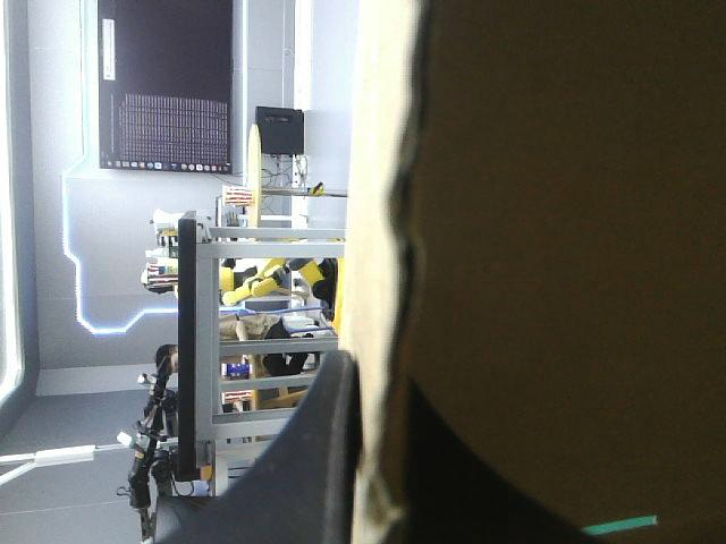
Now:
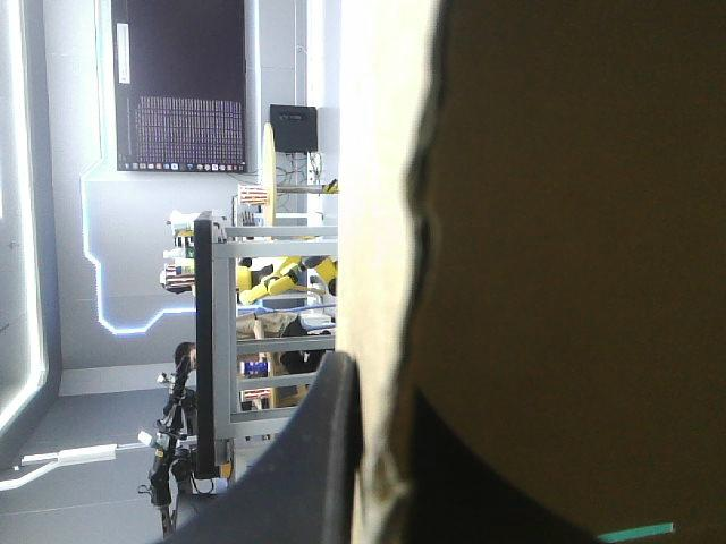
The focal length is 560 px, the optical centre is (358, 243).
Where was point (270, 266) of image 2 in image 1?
[254, 268]
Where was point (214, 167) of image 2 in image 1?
[199, 167]
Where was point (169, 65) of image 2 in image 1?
[155, 63]
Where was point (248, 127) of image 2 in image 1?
[234, 128]
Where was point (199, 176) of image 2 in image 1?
[183, 175]
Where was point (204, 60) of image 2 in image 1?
[191, 59]
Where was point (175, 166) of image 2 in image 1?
[158, 165]
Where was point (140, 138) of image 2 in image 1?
[123, 136]
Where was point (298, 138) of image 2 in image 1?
[285, 141]
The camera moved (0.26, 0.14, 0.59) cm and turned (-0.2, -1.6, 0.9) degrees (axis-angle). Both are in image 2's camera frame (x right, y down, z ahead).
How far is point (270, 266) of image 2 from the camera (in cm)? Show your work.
Match in image 1: (254, 268)
Lens distortion: small
Corrected for the turn = (254, 268) rotated by (0.2, 1.6, -0.9) degrees = (270, 267)
Shift in y = 267 − 266 = 1 px, too small to triangulate
Estimated depth ≈ 296.6 cm
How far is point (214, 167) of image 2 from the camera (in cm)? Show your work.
Match in image 1: (199, 167)
Lens distortion: small
Corrected for the turn = (199, 167) rotated by (0.2, 1.6, -0.9) degrees = (215, 168)
Shift in x = 215 − 214 = 1 px, too small to triangulate
Estimated depth ≈ 533.2 cm
